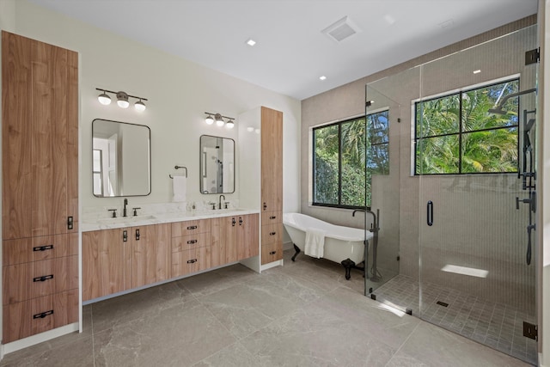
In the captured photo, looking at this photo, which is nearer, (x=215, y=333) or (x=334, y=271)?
(x=215, y=333)

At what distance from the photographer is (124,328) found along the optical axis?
2.24 meters

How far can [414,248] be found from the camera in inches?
116

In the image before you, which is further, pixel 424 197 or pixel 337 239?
pixel 337 239

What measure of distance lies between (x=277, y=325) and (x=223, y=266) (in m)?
1.80

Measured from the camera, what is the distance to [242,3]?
2357 mm

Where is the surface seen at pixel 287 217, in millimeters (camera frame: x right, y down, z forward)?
(239, 643, 4531)

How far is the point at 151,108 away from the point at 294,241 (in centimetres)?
300

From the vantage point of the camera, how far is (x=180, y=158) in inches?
136

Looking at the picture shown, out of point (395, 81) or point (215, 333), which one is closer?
point (215, 333)

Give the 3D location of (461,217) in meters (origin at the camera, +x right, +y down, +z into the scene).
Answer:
(1.92, 0.35, 2.43)

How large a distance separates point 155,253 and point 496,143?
3.67 m

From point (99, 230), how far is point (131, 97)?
5.66 ft

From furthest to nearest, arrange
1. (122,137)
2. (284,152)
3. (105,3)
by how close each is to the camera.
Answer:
(284,152)
(122,137)
(105,3)

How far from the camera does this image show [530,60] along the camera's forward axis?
1958 mm

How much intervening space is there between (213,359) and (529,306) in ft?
8.66

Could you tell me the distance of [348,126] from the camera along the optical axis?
4.50 metres

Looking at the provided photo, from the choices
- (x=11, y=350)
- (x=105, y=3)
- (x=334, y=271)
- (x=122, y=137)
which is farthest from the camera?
(x=334, y=271)

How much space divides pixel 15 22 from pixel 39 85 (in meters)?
1.00

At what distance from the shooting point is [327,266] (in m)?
3.86

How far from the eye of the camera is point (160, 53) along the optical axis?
3248 millimetres

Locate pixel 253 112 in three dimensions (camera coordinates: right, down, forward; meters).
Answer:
(-0.34, -1.15, 3.82)

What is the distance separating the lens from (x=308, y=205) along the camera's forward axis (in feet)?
16.5
